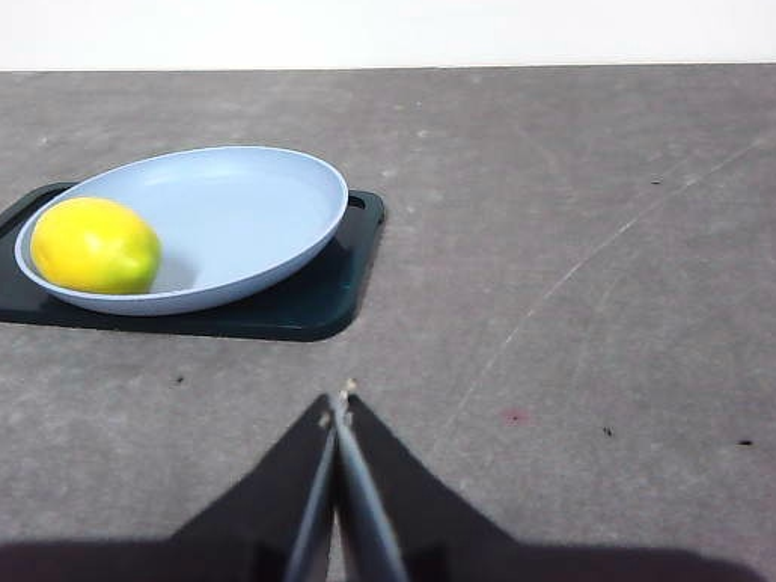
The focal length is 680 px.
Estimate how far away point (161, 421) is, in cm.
30.9
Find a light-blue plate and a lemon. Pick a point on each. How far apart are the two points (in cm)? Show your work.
Light-blue plate: at (240, 214), depth ≈ 44.9 cm
Lemon: at (92, 245), depth ≈ 34.7 cm
Gap in the image plane ≈ 6.6 cm
Depth gap = 44.9 - 34.7 = 10.2 cm
Distance = √(gap in the image plane² + depth gap²) = √(6.6² + 10.2²) = 12.1 cm
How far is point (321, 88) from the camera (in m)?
0.711
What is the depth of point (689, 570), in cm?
5.6
